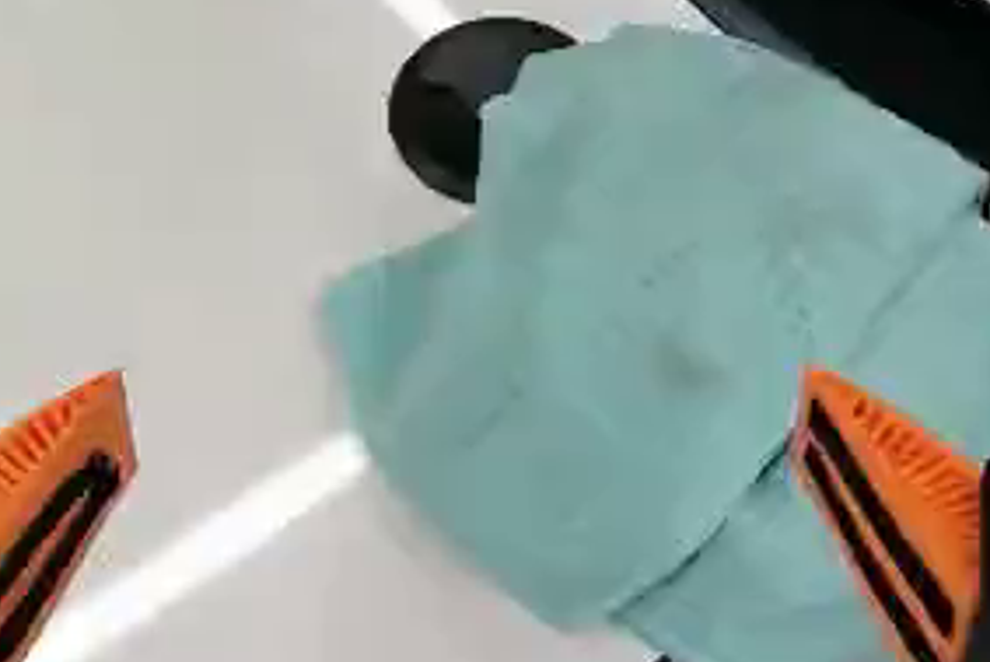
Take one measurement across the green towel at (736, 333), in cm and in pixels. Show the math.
Actual size ≈ 19.7 cm
Opposite edges: (494, 576), (930, 140)
Apparent size = sqrt((930 - 494)^2 + (576 - 140)^2) = 617 px
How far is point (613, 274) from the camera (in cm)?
24.6
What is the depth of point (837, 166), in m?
0.271
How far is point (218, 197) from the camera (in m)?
0.328
